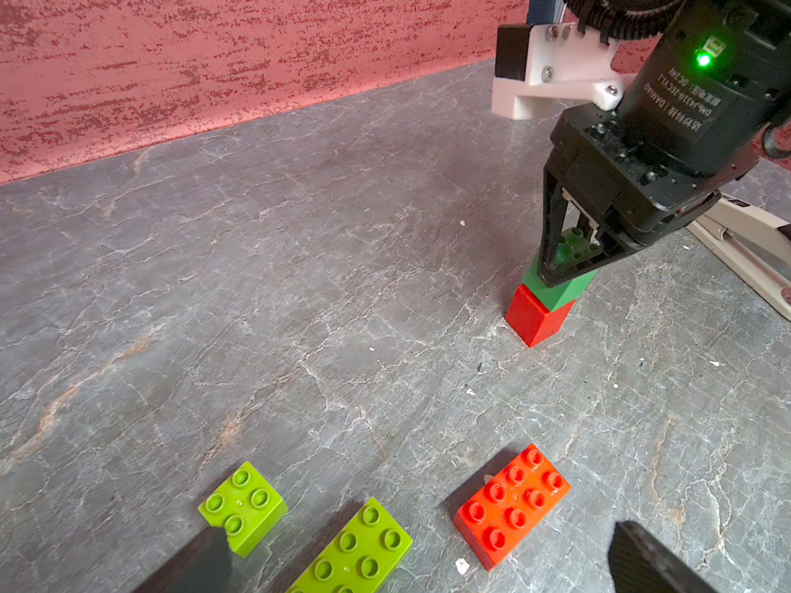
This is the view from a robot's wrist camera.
> Seen from the camera, does reaching the white-and-black stapler from its right put the hand between the lime oblong brick near (x=344, y=578) and the white-and-black stapler?
no
> If the picture were mirrored vertically, on which side of the lime oblong brick near (x=344, y=578) would the white-and-black stapler show up, left or right?
right
> If the lime square brick near (x=240, y=506) and the white-and-black stapler were towed in a line straight toward the camera, would the white-and-black stapler be in front?
no
> On the horizontal interval spanning the centers of the red oblong brick near (x=512, y=506) and the lime square brick near (x=240, y=506), which end, right or left, is the red oblong brick near (x=512, y=506) at?
right
> When pixel columns are numbered from the right, which object has the smaller column index, the red oblong brick near (x=512, y=506) or the lime square brick near (x=240, y=506)?
the red oblong brick
> If objects were handed over in order from the top of the image to the bottom, which of the lime oblong brick near (x=344, y=578) or the white-and-black stapler would be handed over last?
the lime oblong brick
